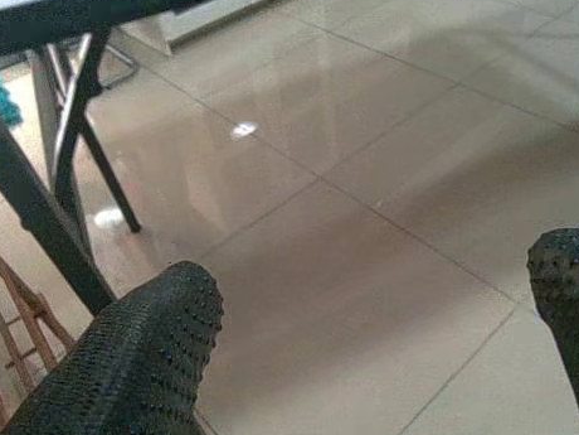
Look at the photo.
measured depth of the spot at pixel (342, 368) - 86 cm.
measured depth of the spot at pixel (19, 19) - 30 cm.
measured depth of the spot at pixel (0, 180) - 39 cm.
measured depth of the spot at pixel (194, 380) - 9 cm.
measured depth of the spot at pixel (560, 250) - 8 cm.
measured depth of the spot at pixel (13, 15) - 30 cm.
